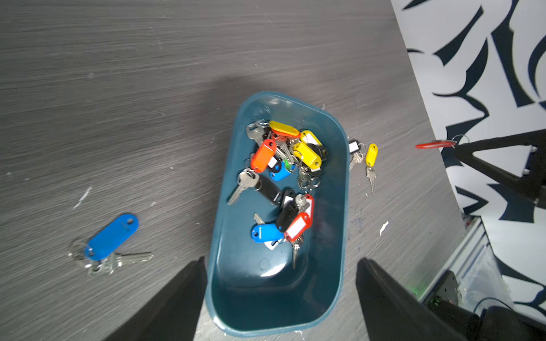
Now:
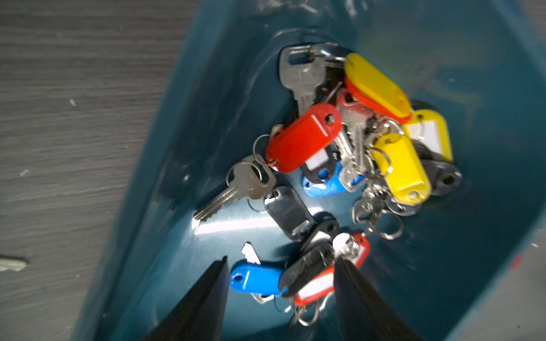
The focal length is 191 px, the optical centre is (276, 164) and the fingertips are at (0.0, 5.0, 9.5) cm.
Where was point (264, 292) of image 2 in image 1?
[271, 239]
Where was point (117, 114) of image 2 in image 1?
[189, 167]
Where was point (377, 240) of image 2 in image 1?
[314, 193]
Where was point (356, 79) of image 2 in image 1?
[275, 127]
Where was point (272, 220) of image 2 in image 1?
[263, 197]
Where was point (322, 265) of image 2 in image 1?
[294, 212]
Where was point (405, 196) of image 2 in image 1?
[314, 165]
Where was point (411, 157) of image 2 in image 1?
[308, 149]
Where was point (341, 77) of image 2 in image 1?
[269, 129]
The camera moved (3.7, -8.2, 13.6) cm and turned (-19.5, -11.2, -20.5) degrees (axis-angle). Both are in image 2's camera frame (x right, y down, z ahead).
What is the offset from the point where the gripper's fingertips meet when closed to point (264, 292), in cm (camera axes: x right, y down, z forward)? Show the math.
Match in image 1: (271, 239)
Lens distortion: small
Without the rotation = (271, 239) rotated by (19.5, 11.2, 20.5) degrees = (294, 172)
Parallax in y = 172 - 292 = -120 px
Pixels from centre = 172 - 164 = 8 px
Depth = (focal length * move down - pixels from centre * move ahead) / parallax = (191 * (-8.2) - 8 * 13.6) / (-120) = (-1566.2 - 108.8) / (-120) = -1675 / (-120) = 14.0 cm
Right of the camera ~ -0.9 cm
Down from the camera ~ 8.8 cm
From the fingertips = (right, down, depth) - fingertips = (-0.9, 8.8, 14.0) - (0.0, 5.0, 9.5) = (-0.9, 3.8, 4.5) cm
Is that point where the fingertips would close? no
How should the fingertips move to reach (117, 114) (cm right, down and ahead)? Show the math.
Match in image 1: (189, 167)
Lens distortion: small
Without the rotation = (189, 167) rotated by (19.5, 11.2, 20.5) degrees = (242, 78)
Parallax in x = 242 - 117 = 125 px
Pixels from centre = 242 - 276 = -34 px
Depth = (focal length * move right - pixels from centre * move ahead) / parallax = (191 * 3.7 - (-34) * 13.6) / 125 = (706.7 - (-462.4)) / 125 = 1169.1 / 125 = 9.4 cm
Right of the camera ~ -7.8 cm
Down from the camera ~ -2.3 cm
From the fingertips = (right, down, depth) - fingertips = (-7.8, -2.3, 9.4) - (0.0, 5.0, 9.5) = (-7.8, -7.3, -0.1) cm
Is that point where the fingertips would close? no
